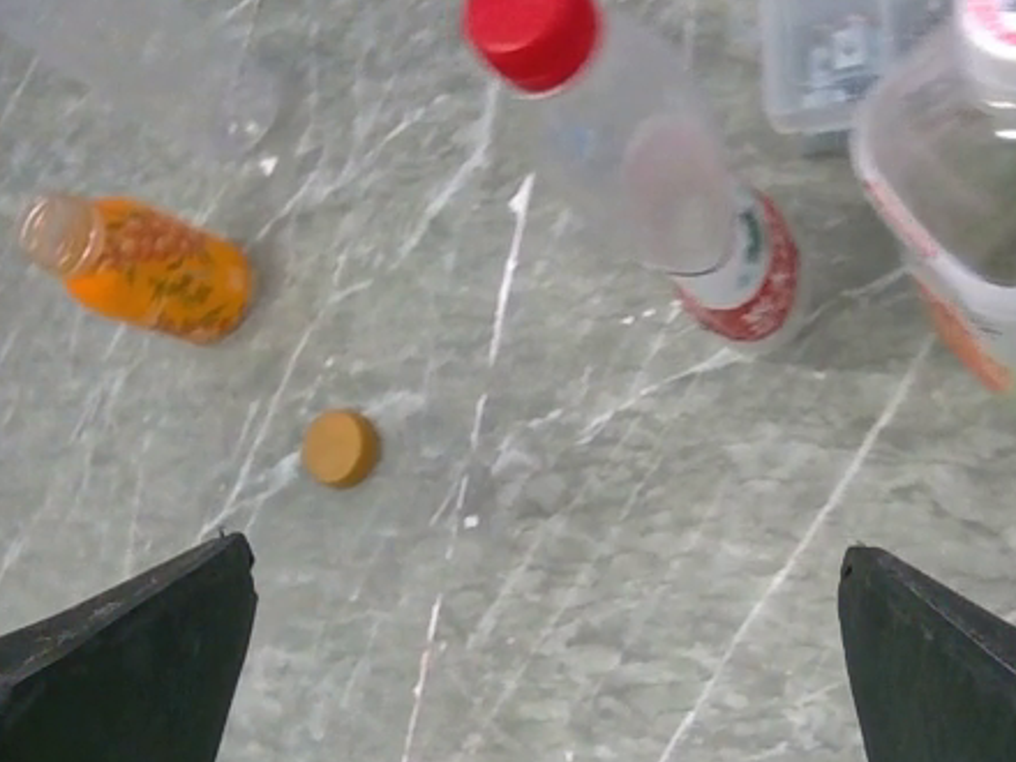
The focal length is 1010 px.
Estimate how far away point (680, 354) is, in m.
0.455
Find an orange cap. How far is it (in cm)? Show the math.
Position in the image: (340, 439)
Endpoints: (341, 409), (341, 486)
Apparent size = 486 - 409 = 77 px
Physical size ≈ 3.9 cm
Distance from the camera = focal length × physical size / apparent size = 1010 × 3.9 / 77 = 51.2 cm
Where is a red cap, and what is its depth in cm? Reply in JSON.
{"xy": [529, 3], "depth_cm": 23.8}
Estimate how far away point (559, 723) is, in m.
0.449
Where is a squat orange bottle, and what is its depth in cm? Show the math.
Position in the image: (148, 269)
Endpoints: (21, 225), (248, 301)
Apparent size = √((248 - 21)² + (301 - 225)²) = 239 px
Physical size ≈ 11.8 cm
Distance from the camera = focal length × physical size / apparent size = 1010 × 11.8 / 239 = 49.9 cm
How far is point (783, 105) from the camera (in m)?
0.420
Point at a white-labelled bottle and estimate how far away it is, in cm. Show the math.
Position in the image: (631, 146)
Endpoints: (563, 196), (705, 106)
Apparent size = √((705 - 563)² + (196 - 106)²) = 168 px
Physical size ≈ 4.9 cm
Distance from the camera = focal length × physical size / apparent size = 1010 × 4.9 / 168 = 29.5 cm
